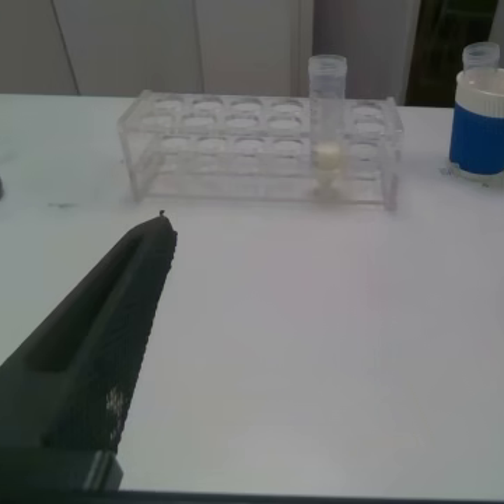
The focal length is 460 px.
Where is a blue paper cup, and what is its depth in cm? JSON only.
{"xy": [497, 102], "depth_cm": 39.7}
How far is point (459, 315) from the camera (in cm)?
31.5
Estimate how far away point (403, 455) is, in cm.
23.8
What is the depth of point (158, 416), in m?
0.253
